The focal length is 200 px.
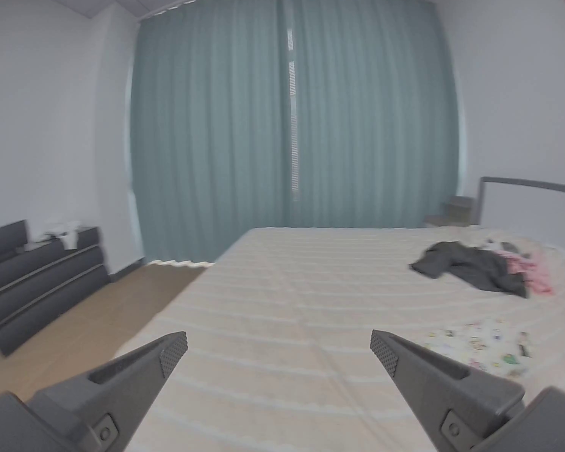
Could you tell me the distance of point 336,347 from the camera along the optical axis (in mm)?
377

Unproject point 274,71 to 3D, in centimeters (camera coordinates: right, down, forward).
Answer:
(-6.2, -133.6, 144.5)

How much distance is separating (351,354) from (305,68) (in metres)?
1.945

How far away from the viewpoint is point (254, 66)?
1.437 meters

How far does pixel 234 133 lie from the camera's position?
1590 mm

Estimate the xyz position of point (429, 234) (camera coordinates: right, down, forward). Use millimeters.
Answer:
(1040, 47, 1188)

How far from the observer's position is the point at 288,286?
0.655 meters

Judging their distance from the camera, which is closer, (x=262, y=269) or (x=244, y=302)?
(x=244, y=302)

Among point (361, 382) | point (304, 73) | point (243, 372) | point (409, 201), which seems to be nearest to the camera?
point (361, 382)

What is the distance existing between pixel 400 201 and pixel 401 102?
0.918 meters

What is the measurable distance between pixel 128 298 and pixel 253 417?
1.583 metres

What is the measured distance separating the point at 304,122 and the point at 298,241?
1.035 metres

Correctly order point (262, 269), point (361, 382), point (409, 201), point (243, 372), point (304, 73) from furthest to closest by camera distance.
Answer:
point (409, 201) > point (304, 73) > point (262, 269) > point (243, 372) > point (361, 382)

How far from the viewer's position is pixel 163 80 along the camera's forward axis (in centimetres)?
144.7

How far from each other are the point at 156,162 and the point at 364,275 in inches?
77.21

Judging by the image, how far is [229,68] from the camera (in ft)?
4.726

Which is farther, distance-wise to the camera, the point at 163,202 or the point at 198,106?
the point at 163,202

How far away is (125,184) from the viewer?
1603 millimetres

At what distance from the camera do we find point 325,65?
4.620 feet

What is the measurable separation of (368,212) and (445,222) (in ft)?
2.577

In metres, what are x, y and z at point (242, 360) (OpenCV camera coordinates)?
(-0.083, 0.279, 0.350)

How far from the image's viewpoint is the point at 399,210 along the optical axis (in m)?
1.678

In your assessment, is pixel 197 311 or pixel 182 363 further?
pixel 197 311
